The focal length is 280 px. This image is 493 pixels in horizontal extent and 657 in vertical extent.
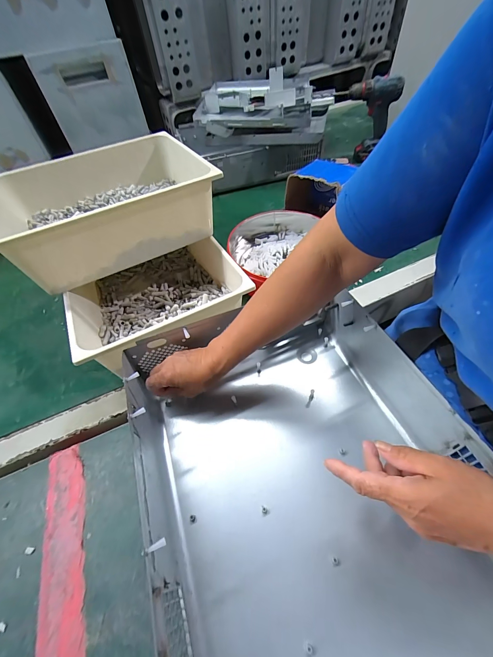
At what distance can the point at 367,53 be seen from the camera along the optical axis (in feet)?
4.339

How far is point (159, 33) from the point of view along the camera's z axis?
80.8 cm

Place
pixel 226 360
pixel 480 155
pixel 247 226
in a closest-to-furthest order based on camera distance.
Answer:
pixel 480 155 → pixel 226 360 → pixel 247 226

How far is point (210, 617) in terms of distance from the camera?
0.282 metres

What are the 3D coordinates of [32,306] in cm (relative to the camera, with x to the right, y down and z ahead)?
(-45.8, -4.8, 59.5)

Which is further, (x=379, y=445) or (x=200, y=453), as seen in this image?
(x=200, y=453)

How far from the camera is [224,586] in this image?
297 mm

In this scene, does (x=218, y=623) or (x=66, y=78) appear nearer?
(x=218, y=623)

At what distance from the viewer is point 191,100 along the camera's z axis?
1.012 metres

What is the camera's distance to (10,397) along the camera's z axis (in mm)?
466

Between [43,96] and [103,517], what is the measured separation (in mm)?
1153

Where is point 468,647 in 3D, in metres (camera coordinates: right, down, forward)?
(0.204, 0.294, 0.256)

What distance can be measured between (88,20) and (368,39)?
1.229m

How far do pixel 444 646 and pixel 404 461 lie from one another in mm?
187

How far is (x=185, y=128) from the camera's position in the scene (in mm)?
894

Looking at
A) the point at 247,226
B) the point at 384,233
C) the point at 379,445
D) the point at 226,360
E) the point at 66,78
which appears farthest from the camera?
the point at 66,78

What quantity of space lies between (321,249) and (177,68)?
102.4cm

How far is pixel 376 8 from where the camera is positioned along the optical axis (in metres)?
1.186

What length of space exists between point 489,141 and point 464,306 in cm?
10.2

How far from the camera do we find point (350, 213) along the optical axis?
24.5 cm

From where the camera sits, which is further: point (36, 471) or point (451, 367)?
point (36, 471)

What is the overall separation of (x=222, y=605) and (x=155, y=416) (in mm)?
227

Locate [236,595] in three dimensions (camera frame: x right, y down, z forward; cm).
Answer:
(-1.1, 28.0, 29.1)
